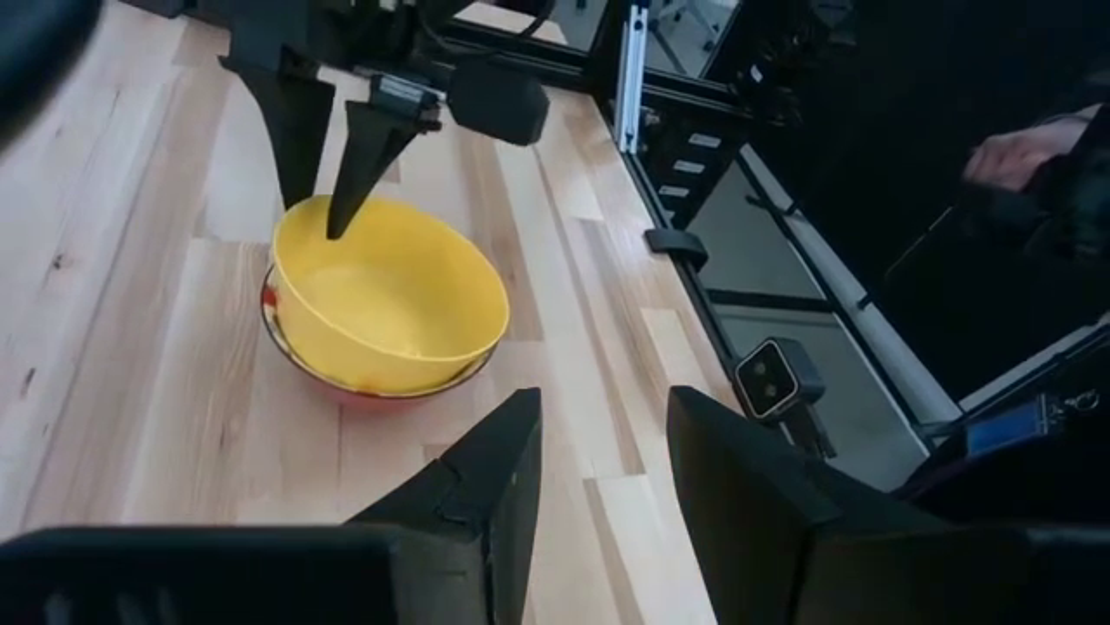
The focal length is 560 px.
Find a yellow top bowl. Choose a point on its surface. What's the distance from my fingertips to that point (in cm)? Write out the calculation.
Where the fingertips would meet: pixel (611, 416), depth ≈ 11.0 cm
Yellow top bowl: pixel (391, 292), depth ≈ 32.8 cm
Forward = object depth - fingertip depth = 32.8 - 11.0 = 21.8 cm
Right of the fingertips ≈ -10.8 cm
Down from the fingertips ≈ -3.4 cm
Straight-line distance = √(forward² + right² + down²) = √(21.8² + (-10.8)² + (-3.4)²) = 24.6 cm
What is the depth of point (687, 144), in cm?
73.8
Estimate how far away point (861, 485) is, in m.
0.068
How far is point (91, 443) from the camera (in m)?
0.254
